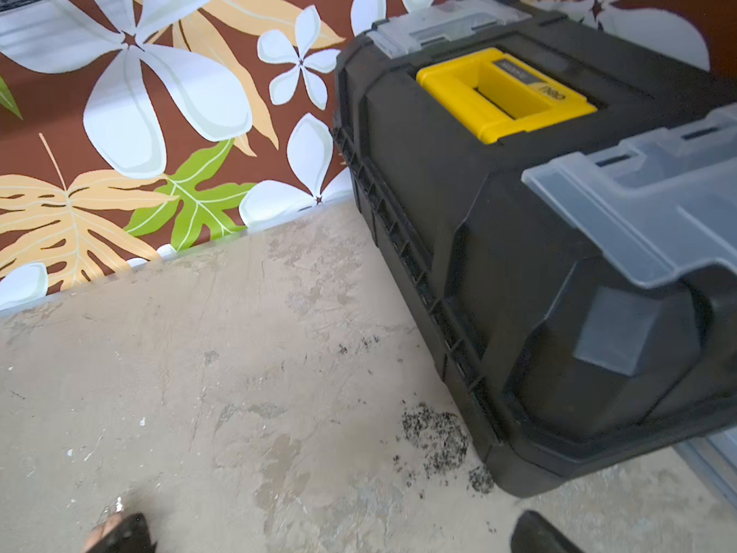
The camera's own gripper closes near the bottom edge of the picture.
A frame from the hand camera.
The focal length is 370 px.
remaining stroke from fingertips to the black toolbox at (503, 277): 109 mm.
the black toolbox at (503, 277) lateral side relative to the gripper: Right.
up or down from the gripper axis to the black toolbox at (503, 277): Up.
